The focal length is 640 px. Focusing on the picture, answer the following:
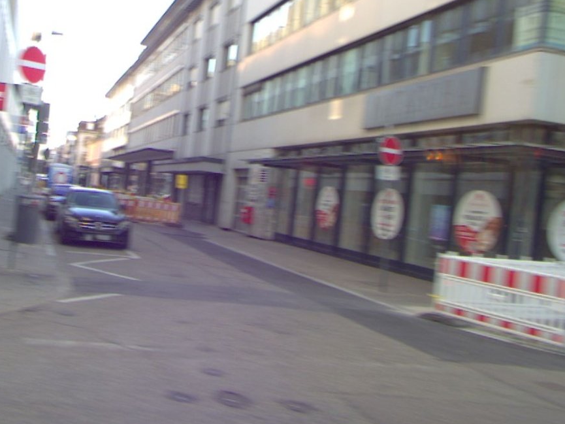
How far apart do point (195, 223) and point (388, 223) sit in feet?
58.9

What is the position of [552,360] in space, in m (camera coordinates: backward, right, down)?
(-9.48, 3.48, 1.89)

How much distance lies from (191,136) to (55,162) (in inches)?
472

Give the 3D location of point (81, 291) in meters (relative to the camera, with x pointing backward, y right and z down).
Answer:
(-9.26, -2.97, 1.14)

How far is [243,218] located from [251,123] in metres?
4.29

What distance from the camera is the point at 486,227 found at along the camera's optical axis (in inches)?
610

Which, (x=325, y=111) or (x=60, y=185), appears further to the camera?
(x=60, y=185)

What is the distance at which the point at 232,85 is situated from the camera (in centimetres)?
3296

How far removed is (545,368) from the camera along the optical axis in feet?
28.8

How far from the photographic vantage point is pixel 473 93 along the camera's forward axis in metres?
15.4

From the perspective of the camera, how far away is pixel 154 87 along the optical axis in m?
54.1

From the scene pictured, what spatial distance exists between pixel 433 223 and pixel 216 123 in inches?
808

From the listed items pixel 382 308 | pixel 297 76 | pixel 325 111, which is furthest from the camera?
pixel 297 76

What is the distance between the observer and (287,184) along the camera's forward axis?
27030 mm

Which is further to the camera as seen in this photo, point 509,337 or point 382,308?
point 382,308

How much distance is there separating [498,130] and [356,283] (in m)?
4.51

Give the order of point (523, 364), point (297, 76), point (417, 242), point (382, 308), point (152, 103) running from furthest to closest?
point (152, 103) → point (297, 76) → point (417, 242) → point (382, 308) → point (523, 364)

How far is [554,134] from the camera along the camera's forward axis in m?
14.6

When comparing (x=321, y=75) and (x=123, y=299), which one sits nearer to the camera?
(x=123, y=299)

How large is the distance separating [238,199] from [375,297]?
59.7ft

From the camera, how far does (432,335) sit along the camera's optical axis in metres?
9.99

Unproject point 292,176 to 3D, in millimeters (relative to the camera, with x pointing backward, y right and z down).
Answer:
(-27072, 348, -1398)

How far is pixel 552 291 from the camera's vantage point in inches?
403
